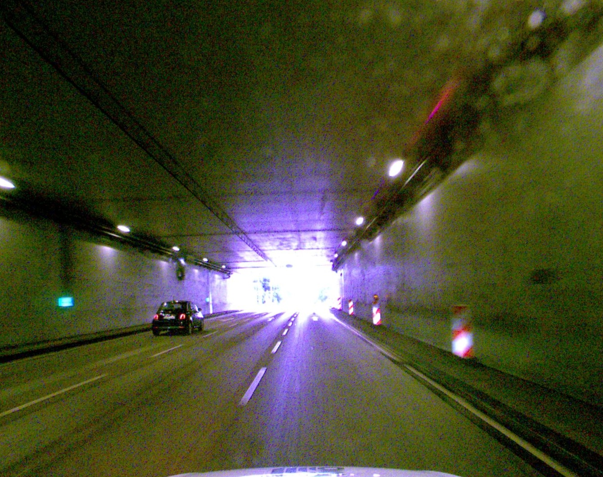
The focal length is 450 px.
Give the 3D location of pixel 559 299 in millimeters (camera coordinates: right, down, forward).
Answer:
(3522, 834, 6117)

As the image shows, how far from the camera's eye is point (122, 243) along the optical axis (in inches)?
899

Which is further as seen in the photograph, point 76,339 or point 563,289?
point 76,339

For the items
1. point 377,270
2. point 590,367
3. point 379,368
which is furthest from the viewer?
point 377,270

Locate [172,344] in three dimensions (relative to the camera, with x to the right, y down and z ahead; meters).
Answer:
(-4.36, 3.55, 14.91)

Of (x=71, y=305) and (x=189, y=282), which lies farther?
(x=189, y=282)

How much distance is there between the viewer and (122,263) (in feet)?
73.9

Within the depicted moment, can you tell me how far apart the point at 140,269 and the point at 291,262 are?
2423cm

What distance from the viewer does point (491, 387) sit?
20.2 ft

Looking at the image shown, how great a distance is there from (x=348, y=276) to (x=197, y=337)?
20522mm

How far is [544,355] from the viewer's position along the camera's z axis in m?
6.47

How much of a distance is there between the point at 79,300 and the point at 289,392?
14014 millimetres

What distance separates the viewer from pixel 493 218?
27.0 feet

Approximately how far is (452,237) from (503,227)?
106 inches

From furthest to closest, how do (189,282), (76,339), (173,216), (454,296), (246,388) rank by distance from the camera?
(189,282), (173,216), (76,339), (454,296), (246,388)

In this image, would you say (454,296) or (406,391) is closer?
(406,391)

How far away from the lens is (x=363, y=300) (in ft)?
89.1

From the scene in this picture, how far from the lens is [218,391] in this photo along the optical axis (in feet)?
23.2

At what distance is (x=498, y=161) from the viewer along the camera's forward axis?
796 centimetres

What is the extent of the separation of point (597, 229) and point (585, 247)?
29 centimetres

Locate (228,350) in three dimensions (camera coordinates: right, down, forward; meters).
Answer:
(-2.12, 3.21, 12.81)

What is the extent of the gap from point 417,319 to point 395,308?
3286 mm

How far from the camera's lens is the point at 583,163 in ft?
18.6
